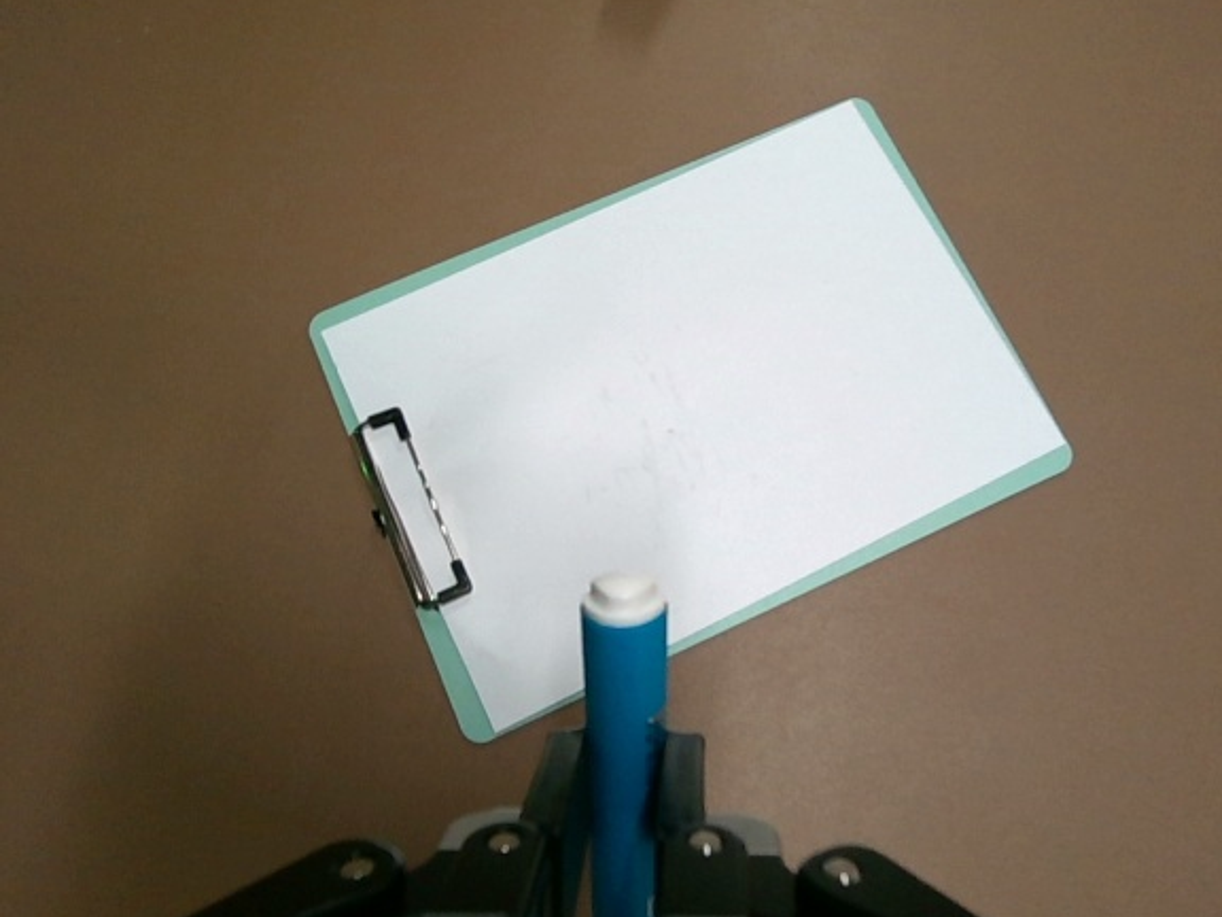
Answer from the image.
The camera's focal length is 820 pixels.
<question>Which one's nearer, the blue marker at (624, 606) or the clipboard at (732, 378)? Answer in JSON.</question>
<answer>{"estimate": "blue marker"}</answer>
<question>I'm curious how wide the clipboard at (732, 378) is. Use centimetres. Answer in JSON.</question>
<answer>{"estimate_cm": 30.9}</answer>
